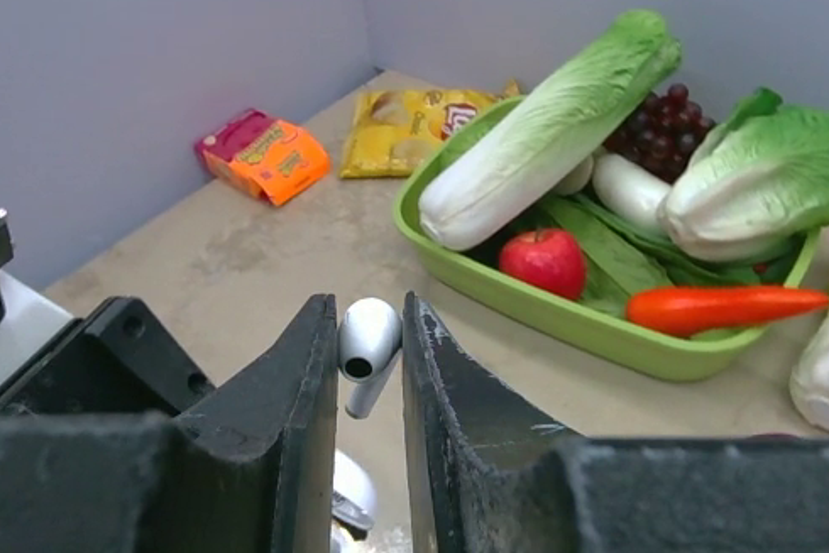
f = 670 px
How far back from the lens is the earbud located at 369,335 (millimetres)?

Close to 142 mm.

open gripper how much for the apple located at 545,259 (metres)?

Around 0.073 m across.

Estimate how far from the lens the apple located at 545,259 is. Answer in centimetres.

I'd say 57.3 cm.

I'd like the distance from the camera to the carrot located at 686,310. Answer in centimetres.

That's 51.1 cm.

